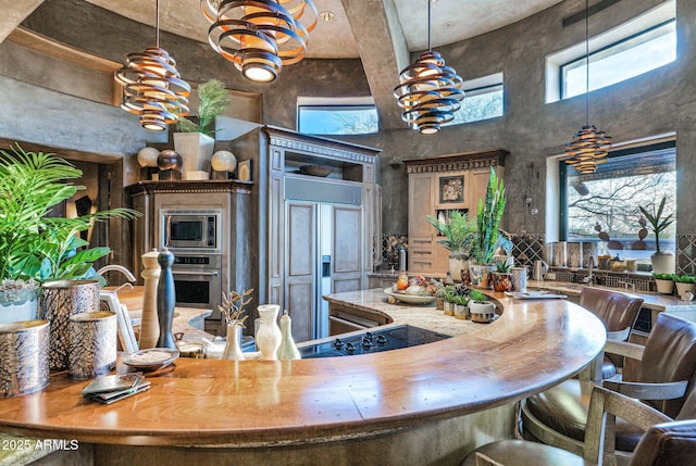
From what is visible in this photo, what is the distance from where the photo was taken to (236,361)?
129cm

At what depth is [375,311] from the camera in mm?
3006

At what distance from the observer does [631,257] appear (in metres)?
4.47

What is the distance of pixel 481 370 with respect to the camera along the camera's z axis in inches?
47.3

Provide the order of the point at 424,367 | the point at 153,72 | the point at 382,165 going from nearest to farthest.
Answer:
the point at 424,367 → the point at 153,72 → the point at 382,165

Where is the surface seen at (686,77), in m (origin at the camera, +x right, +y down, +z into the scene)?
(3.46, -1.59, 3.76)

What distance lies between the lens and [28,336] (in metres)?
0.94

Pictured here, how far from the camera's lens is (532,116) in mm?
5340

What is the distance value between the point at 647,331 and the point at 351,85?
5636 mm

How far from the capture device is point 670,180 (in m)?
4.14

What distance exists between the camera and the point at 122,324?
1.30 metres

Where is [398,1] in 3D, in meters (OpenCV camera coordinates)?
(0.73, -3.35, 5.32)

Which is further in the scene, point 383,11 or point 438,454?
point 383,11

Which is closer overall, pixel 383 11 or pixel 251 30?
pixel 251 30

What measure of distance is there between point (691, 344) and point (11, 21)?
238 inches

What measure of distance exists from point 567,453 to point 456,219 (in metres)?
2.45

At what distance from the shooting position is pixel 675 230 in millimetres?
3869

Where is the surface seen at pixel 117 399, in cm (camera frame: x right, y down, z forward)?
(-59, 43, 95)

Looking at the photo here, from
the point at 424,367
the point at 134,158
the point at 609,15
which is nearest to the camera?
the point at 424,367

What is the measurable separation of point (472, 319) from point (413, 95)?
1.63m

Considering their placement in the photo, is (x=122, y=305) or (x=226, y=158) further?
(x=226, y=158)

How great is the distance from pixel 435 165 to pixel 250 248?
3.23m

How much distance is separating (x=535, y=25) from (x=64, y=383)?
6.56 m
